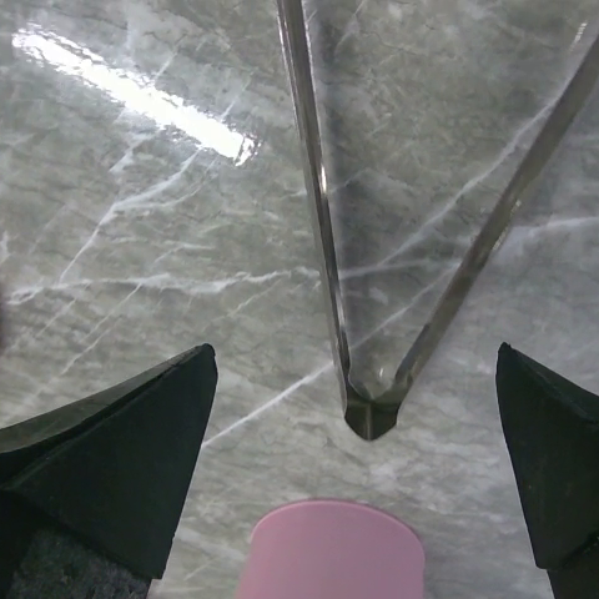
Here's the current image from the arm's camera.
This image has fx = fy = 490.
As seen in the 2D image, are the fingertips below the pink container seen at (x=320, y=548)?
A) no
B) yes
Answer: A)
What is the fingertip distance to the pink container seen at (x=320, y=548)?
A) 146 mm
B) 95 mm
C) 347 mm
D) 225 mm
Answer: A)
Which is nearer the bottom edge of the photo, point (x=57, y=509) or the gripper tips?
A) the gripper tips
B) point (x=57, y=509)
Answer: B)
